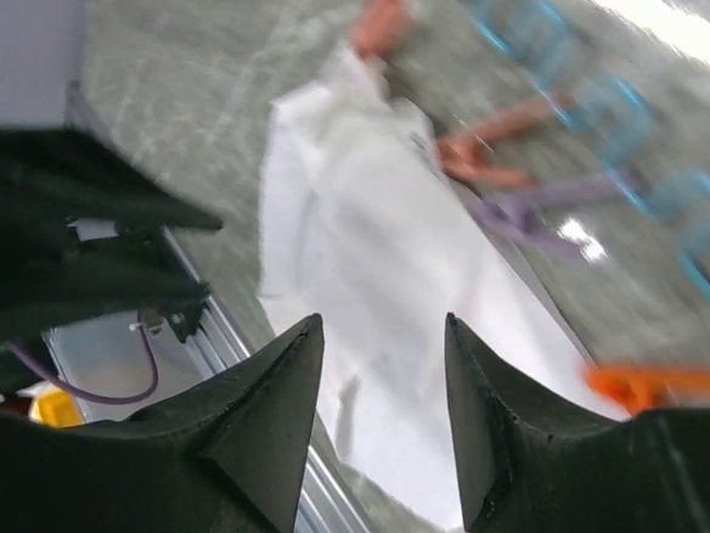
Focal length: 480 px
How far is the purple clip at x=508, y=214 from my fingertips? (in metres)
About 0.116 meters

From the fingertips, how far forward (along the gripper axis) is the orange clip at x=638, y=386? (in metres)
About 0.010 meters

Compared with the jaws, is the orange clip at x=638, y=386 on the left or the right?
Right

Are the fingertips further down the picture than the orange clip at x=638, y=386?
No

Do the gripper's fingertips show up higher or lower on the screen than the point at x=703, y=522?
Higher

